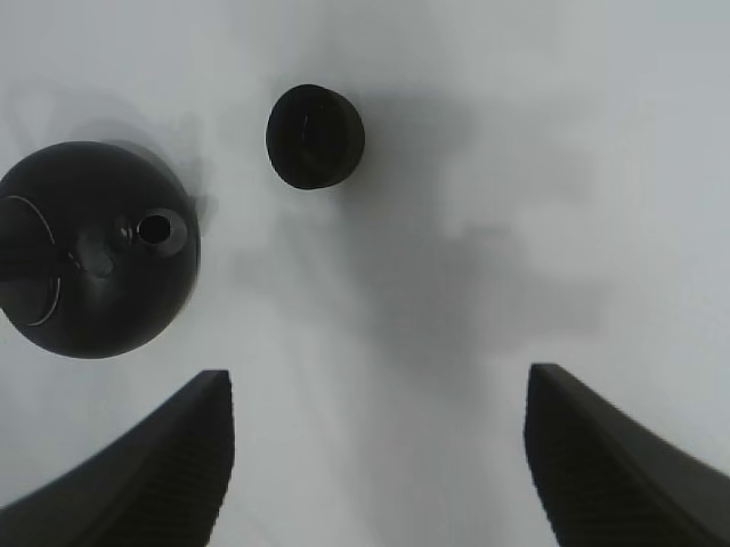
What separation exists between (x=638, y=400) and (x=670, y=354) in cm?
2.4

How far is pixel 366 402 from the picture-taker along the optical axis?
0.314 meters

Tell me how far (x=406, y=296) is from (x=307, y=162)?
86 mm

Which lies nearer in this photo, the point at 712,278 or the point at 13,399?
the point at 712,278

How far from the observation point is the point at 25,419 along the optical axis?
0.479 m

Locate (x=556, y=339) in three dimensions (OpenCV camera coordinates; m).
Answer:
(0.087, 0.039, 0.261)

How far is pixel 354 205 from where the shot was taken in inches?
11.99

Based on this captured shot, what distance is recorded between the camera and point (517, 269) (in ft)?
0.874

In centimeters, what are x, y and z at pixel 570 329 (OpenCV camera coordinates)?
(9.2, 3.4, 25.7)

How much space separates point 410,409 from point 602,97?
0.177 metres

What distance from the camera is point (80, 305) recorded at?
30.0 cm

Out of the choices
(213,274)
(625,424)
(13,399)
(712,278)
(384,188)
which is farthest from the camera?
(13,399)

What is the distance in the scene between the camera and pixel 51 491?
0.075 metres

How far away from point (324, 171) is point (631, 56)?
0.145 metres

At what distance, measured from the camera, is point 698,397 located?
235mm

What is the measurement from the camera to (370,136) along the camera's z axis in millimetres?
295

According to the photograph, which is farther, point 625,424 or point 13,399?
point 13,399

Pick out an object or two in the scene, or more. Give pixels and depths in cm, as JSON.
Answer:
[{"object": "kettle", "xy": [97, 244], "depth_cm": 28.9}]
